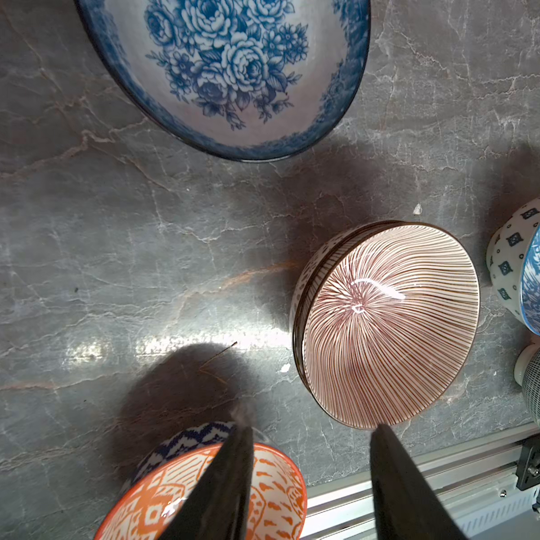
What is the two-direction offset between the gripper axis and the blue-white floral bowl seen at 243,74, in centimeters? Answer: 3.7 cm left, then 10.2 cm up
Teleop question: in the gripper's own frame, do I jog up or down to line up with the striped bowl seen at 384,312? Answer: down
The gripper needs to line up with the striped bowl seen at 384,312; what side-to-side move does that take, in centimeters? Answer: 5.3 cm right
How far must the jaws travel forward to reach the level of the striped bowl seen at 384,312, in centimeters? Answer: 11.8 cm
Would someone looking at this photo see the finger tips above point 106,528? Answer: yes
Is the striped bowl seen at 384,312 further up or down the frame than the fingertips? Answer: up
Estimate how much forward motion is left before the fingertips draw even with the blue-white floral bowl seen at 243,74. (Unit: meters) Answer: 0.134 m
